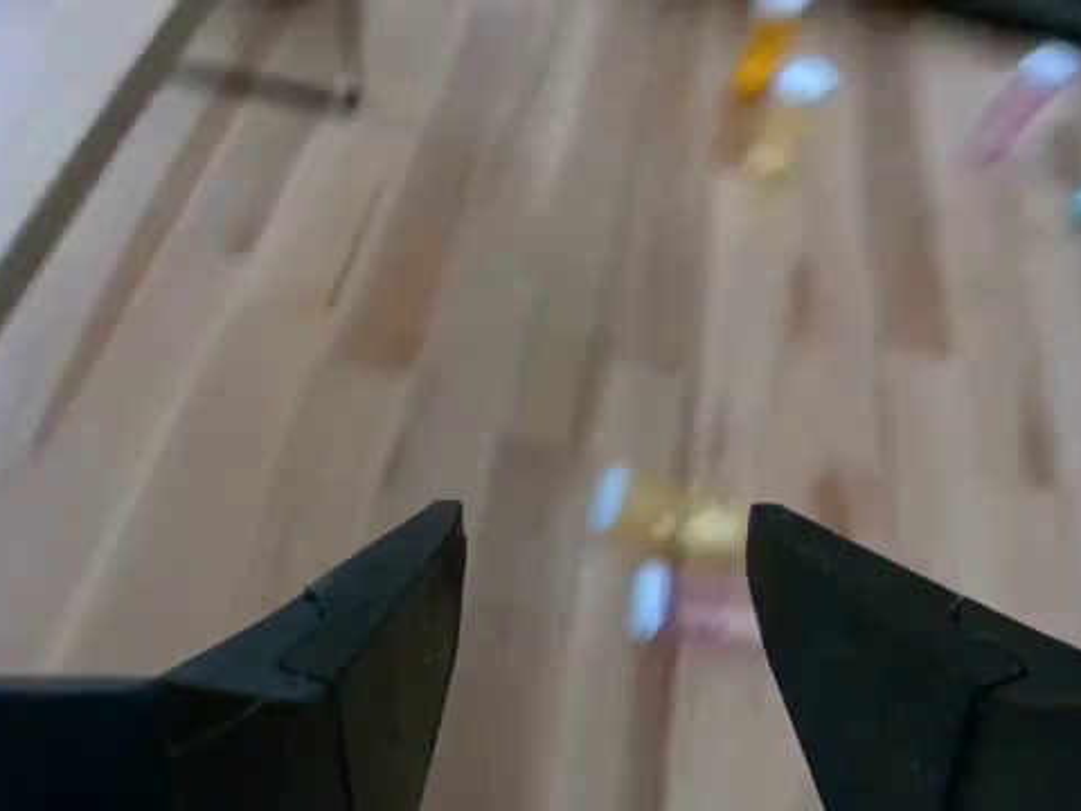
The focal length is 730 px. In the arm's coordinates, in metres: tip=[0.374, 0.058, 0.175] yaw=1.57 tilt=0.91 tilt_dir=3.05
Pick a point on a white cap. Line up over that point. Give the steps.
White cap: pixel (807, 79)
Going straight down, the gripper lands at: (527, 729)
Gap right in the picture: about 0.133 m
Gap up in the picture: about 0.300 m
Picture right, in the arm's axes = (cos(yaw), sin(yaw)) = (cos(1.57), sin(1.57)) = (0.001, 1.000)
Picture up, in the arm's axes = (-sin(yaw), cos(yaw)) = (-1.000, 0.001)
Move = gap right * picture right + gap up * picture up = 0.133 * (0.001, 1.000) + 0.300 * (-1.000, 0.001) = (-0.300, 0.133) m
New position = tip + move = (0.374, 0.058) + (-0.300, 0.133) = (0.074, 0.191) m
Distance to move = sqrt((-0.300)^2 + 0.133^2) = 0.328 m
Already lined up (within 0.02 m)? 0.328 >= 0.02, so no
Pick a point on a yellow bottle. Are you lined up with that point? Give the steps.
Yellow bottle: pixel (753, 66)
Going straight down, the gripper lands at: (527, 729)
Gap right in the picture: about 0.128 m
Gap up in the picture: about 0.372 m
Picture right, in the arm's axes = (cos(yaw), sin(yaw)) = (cos(1.57), sin(1.57)) = (0.001, 1.000)
Picture up, in the arm's axes = (-sin(yaw), cos(yaw)) = (-1.000, 0.001)
Move = gap right * picture right + gap up * picture up = 0.128 * (0.001, 1.000) + 0.372 * (-1.000, 0.001) = (-0.372, 0.128) m
New position = tip + move = (0.374, 0.058) + (-0.372, 0.128) = (0.002, 0.186) m
Distance to move = sqrt((-0.372)^2 + 0.128^2) = 0.393 m
Lined up (within 0.02 m)? 0.393 >= 0.02, so no
